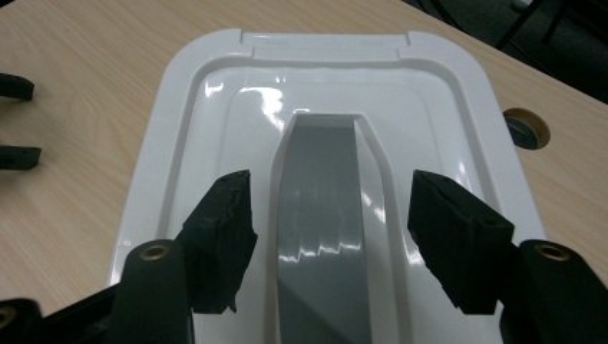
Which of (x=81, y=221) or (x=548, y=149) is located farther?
(x=548, y=149)

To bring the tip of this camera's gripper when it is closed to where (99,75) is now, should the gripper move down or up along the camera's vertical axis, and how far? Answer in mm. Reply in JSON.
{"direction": "up", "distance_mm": 109}

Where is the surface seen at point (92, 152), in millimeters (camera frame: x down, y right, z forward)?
(-18, -197, 289)

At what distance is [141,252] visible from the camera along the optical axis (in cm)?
6.6

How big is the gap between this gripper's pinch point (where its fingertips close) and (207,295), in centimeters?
5.5

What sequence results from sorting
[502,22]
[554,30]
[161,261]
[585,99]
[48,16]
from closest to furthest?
[161,261] → [585,99] → [48,16] → [554,30] → [502,22]

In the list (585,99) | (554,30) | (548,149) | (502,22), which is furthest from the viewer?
(502,22)

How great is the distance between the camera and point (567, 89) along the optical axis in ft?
1.09

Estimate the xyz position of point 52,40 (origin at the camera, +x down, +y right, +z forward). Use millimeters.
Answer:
(-148, -283, 349)

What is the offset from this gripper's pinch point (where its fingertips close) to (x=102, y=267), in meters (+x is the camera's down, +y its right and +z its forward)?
(0.069, -0.168, 0.133)

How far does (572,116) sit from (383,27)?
0.723 ft

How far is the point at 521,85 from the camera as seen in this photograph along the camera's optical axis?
33.4cm

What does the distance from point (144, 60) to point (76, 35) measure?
0.09m

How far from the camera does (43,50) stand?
0.34 meters

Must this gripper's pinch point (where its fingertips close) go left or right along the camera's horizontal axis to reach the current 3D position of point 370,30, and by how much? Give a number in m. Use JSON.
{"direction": "right", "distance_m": 0.070}

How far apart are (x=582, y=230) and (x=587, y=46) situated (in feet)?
4.75

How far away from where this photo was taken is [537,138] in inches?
12.64

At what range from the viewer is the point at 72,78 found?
0.33 metres

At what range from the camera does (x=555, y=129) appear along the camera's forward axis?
0.31m

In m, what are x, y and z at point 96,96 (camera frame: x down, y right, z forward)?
(-0.077, -0.212, 0.317)

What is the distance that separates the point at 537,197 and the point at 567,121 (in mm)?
102

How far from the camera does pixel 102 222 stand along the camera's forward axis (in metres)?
0.26

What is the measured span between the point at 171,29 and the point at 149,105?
0.358 ft

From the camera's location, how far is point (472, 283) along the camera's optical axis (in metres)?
0.07

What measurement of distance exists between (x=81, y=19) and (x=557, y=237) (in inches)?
21.36

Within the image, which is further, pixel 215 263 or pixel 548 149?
pixel 548 149

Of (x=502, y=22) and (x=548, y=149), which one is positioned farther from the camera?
(x=502, y=22)
